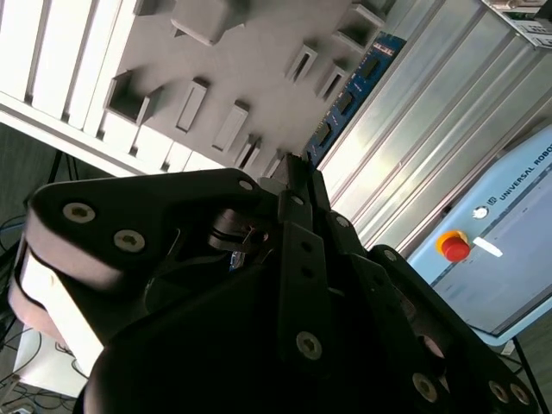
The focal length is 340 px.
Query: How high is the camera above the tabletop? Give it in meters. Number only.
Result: 0.363
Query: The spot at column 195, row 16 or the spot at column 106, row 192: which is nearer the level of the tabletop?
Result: spot at column 195, row 16
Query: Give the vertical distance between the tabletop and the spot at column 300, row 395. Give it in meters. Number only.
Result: 0.328
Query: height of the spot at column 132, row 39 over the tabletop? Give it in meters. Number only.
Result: 0.000
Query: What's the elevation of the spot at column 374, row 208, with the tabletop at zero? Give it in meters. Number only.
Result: 0.000
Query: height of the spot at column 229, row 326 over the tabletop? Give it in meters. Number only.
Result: 0.317
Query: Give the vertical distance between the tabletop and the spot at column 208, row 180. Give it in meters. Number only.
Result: 0.267
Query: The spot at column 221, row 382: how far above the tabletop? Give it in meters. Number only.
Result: 0.329
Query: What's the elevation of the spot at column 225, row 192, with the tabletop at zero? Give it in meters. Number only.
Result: 0.271
